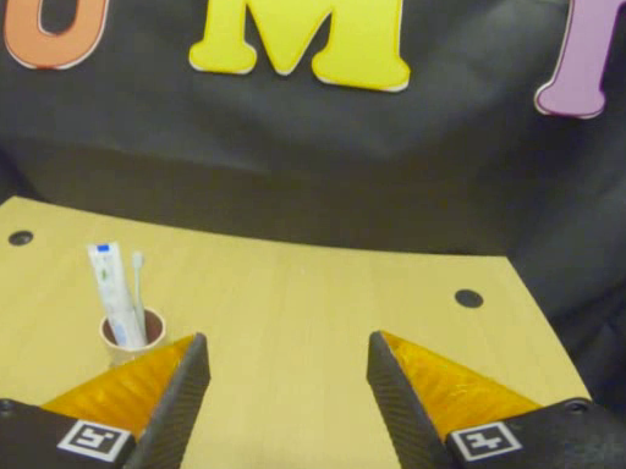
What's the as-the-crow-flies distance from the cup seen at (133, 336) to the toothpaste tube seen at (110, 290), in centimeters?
About 7.0 centimeters apart.
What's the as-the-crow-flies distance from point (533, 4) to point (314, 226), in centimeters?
About 59.2 centimeters apart.
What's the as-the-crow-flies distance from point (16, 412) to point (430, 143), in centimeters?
About 63.4 centimeters apart.
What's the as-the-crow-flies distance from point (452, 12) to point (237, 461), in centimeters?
About 74.2 centimeters apart.
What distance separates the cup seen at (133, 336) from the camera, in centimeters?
It's 38.5 centimeters away.
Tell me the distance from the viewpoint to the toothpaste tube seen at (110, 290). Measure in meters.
About 0.357 meters.
